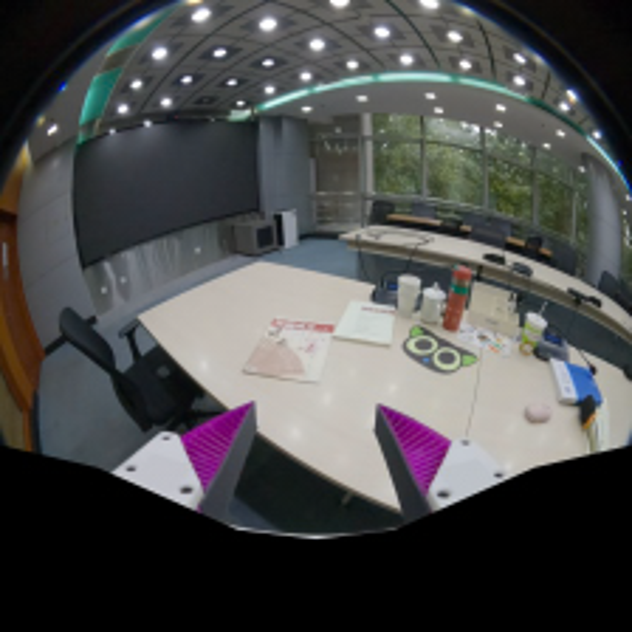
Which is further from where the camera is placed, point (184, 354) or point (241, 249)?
point (241, 249)

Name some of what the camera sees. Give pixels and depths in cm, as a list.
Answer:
- black office chair [114,368]: 78.3 cm
- white sheet [365,325]: 80.4 cm
- red can [461,292]: 69.6 cm
- long pale table [255,311]: 93.9 cm

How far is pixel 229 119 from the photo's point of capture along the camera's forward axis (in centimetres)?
327.0

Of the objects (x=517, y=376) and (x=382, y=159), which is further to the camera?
(x=382, y=159)

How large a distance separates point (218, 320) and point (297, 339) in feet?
1.12

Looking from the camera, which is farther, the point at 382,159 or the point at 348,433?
the point at 382,159

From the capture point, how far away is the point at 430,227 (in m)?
3.53

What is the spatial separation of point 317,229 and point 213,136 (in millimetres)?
3255

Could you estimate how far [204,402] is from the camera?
1454mm

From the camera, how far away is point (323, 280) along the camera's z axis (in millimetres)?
1188

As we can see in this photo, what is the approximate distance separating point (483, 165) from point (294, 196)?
4.15 metres

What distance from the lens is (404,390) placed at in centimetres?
55.8

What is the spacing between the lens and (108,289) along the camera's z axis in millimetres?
2697

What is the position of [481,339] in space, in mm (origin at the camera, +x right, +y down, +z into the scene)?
(564, 85, 707)

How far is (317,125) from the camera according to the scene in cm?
446.3

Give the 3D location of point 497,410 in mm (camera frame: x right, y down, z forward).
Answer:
(450, 236, 450)

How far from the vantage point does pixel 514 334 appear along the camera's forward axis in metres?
0.69

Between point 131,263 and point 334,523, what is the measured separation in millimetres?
4028
